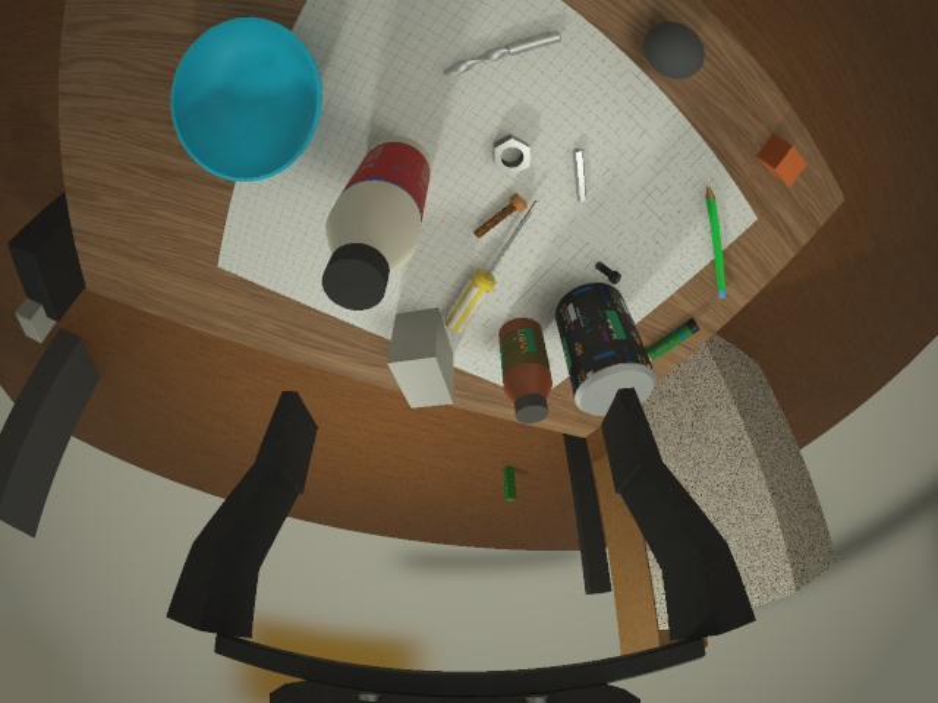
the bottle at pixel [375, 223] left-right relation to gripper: Left.
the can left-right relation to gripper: Right.
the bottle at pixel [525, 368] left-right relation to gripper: Right.
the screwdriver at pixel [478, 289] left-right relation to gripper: Right.
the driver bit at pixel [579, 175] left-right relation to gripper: Right.
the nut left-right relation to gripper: Right.
